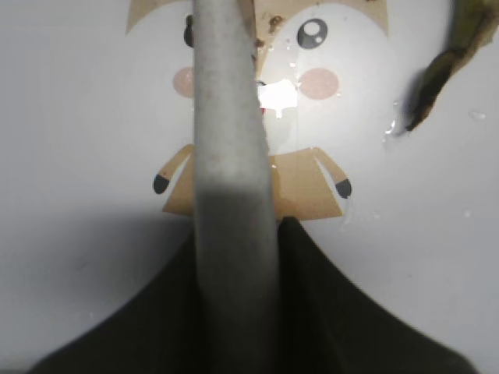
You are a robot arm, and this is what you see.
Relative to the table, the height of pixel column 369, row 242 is 0 millimetres.
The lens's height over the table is 134 millimetres.
